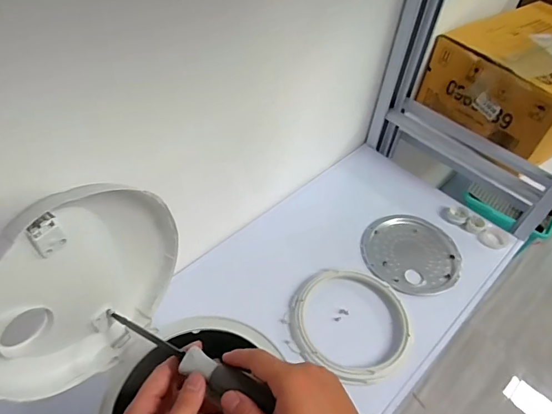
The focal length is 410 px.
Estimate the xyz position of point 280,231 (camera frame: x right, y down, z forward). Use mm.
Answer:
(10, 51, 862)

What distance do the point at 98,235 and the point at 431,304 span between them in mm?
577

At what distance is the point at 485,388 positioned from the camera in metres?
1.54

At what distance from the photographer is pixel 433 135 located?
956mm

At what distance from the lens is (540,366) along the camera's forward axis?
5.865 feet

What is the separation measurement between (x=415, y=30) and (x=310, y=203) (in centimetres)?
40.8

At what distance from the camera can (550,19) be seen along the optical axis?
41.16 inches

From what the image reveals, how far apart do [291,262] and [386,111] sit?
1.377ft

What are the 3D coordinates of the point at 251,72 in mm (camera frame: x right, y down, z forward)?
(-48, -267, 815)

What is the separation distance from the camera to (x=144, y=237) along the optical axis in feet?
1.45

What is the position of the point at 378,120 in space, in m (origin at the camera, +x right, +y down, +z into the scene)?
(0.243, -0.206, 0.973)

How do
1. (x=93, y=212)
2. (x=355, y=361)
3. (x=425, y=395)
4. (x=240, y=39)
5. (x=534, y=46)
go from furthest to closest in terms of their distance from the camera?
(x=425, y=395) > (x=534, y=46) > (x=240, y=39) > (x=355, y=361) > (x=93, y=212)

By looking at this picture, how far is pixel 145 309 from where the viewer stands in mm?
470

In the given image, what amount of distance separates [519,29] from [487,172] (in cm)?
41.2

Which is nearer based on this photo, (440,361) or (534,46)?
(534,46)

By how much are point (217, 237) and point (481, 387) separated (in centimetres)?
128.0

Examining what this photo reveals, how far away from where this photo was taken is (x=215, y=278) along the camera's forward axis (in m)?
0.85

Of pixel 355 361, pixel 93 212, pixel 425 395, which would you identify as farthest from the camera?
pixel 425 395

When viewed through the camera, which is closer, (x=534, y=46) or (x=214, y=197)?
(x=214, y=197)

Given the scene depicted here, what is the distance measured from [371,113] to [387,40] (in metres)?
0.18

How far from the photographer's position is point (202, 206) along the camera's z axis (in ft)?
2.76

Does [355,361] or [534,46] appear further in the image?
[534,46]

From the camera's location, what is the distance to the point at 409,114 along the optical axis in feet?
3.30
